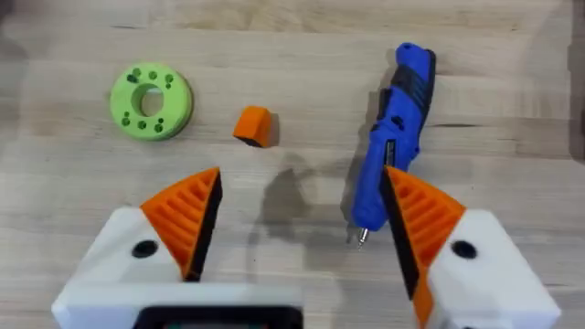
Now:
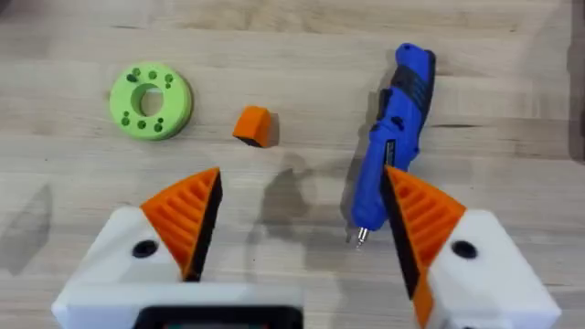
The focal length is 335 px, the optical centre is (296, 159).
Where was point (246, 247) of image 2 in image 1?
[246, 247]
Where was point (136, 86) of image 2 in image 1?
[136, 86]
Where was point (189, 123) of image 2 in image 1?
[189, 124]
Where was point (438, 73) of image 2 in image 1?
[438, 72]
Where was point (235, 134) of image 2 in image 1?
[235, 134]
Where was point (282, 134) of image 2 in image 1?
[283, 134]
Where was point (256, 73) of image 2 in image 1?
[256, 73]
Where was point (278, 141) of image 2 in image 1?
[278, 141]
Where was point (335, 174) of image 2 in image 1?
[336, 174]
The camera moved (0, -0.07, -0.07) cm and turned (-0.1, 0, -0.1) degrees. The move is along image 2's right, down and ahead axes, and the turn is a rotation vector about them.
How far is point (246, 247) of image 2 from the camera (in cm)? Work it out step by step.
Same point in image 1: (246, 247)
Lens distortion: small
With the camera's turn undone = (246, 247) rotated by (0.1, 0, 0.1) degrees = (246, 246)
Shift in y = 246 − 247 = -1 px, too small to triangulate
Depth ≈ 38.2 cm
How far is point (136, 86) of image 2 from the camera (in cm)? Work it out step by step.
Same point in image 1: (136, 86)
Lens distortion: small
With the camera's turn undone = (136, 86) rotated by (0.1, 0, 0.1) degrees = (136, 85)
Shift in y = 85 − 86 = -1 px, too small to triangulate
Depth ≈ 37.6 cm
